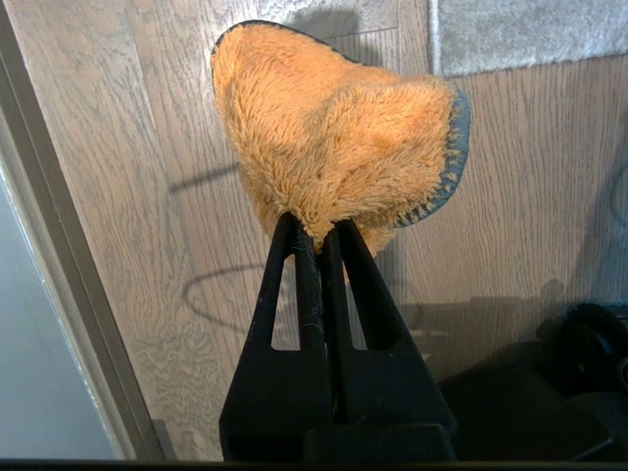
The surface at column 173, row 248 is further than the surface at column 2, row 72 by how much in inches?
Answer: ~4.8 inches
What's the distance from my viewpoint to the cloth at column 330, row 131 in inches?
Answer: ~5.2 inches
From where this photo was taken, how far away is the surface at column 255, row 66 in inches?
Answer: ~5.5 inches
Depth to the surface at column 137, row 187, please. (in inches)
Answer: ~18.1 inches
From this vantage point, how far off is the surface at column 161, row 138 in inches?
Answer: ~17.4 inches
Is the surface at column 227, row 354 nearer than 10 inches to the camera or not? Write 1 for yes and 0 for no.
Answer: 0
How far is the cloth at column 330, row 131 located from the surface at column 173, row 248 in inches?
Answer: ~15.8 inches
